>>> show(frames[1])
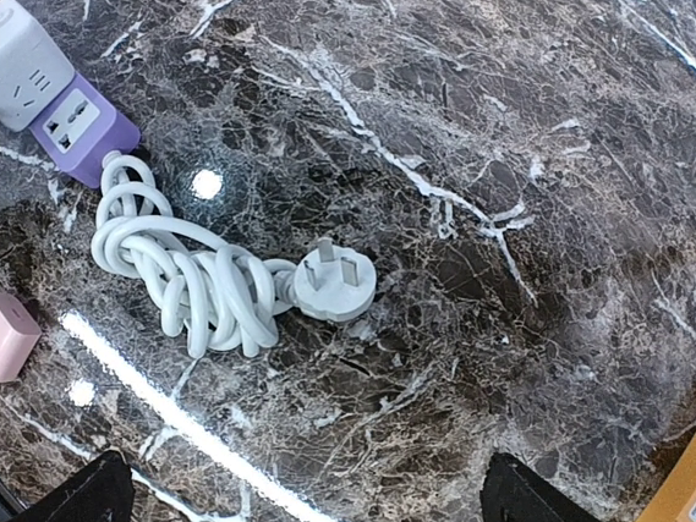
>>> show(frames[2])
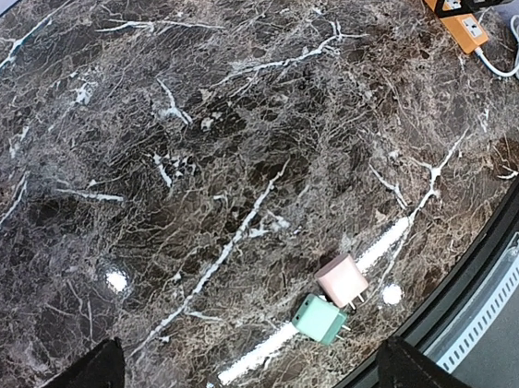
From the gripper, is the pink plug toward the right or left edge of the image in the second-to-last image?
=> left
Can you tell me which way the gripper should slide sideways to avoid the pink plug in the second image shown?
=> left
